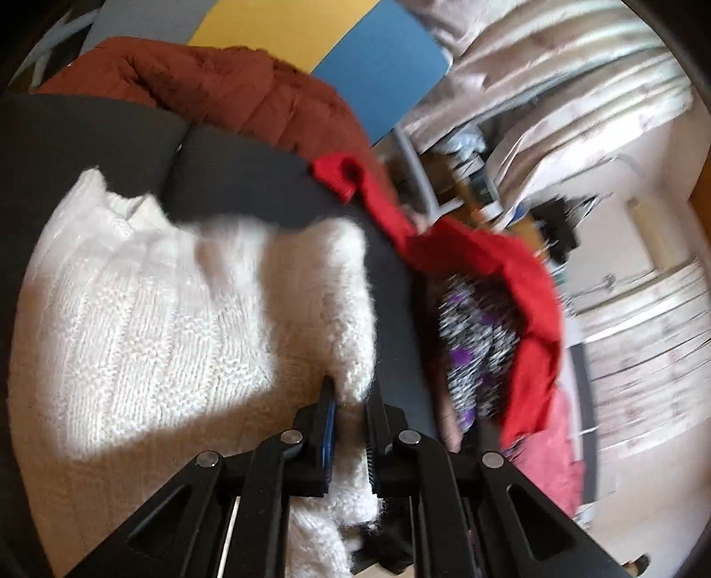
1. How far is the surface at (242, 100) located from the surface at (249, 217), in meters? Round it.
Approx. 0.29m.
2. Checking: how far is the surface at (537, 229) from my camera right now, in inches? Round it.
Approx. 80in.
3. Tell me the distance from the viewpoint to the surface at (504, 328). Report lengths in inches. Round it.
Approx. 15in.
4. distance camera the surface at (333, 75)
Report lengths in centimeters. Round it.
Approx. 60cm.
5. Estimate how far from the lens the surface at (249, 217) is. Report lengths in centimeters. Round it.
Approx. 27cm.
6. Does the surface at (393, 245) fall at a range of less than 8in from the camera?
Nope.
